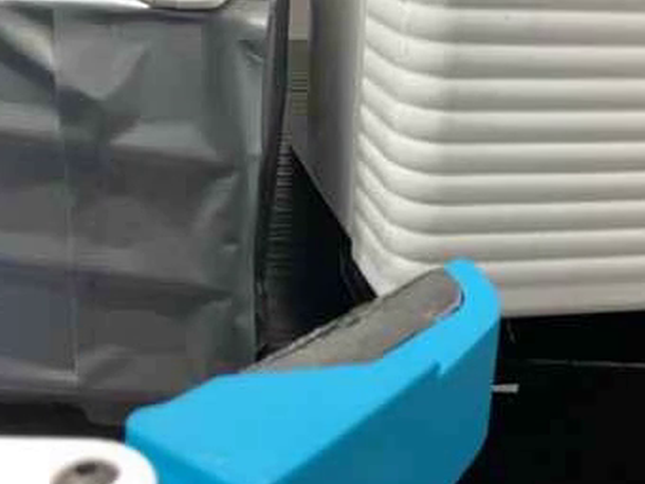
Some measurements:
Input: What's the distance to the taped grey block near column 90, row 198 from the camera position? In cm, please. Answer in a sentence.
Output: In camera coordinates, the taped grey block near column 90, row 198 has a depth of 21.6cm.
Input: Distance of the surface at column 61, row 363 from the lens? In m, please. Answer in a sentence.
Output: Measured from the camera, the surface at column 61, row 363 is 0.239m away.
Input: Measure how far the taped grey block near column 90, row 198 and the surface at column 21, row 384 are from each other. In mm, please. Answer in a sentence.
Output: In the real scene, the taped grey block near column 90, row 198 and the surface at column 21, row 384 are separated by 63mm, point to point.
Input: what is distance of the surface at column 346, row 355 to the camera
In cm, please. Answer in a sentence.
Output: The camera is separated from the surface at column 346, row 355 by 8.9cm.
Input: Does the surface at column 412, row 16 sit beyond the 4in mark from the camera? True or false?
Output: True.
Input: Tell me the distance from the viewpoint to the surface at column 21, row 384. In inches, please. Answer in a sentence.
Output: From the viewpoint of this photo, the surface at column 21, row 384 is 9.5in away.
